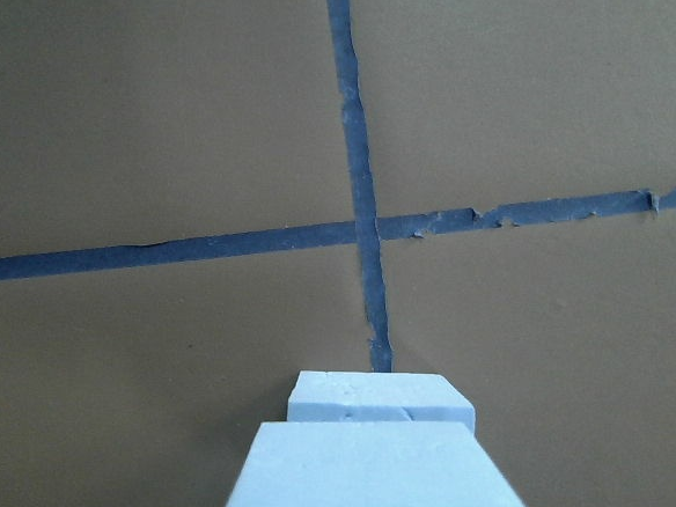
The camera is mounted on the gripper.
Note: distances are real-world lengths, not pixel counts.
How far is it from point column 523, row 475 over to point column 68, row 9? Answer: 0.290 m.
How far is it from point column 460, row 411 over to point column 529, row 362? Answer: 0.058 m.
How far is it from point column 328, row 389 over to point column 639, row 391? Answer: 0.141 m.
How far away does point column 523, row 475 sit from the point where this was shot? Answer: 0.236 m.
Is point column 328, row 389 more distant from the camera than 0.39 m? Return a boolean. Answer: False
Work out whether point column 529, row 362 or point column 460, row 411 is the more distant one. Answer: Point column 529, row 362.
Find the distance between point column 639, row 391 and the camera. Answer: 0.238 m.
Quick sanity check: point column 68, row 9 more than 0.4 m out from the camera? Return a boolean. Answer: False
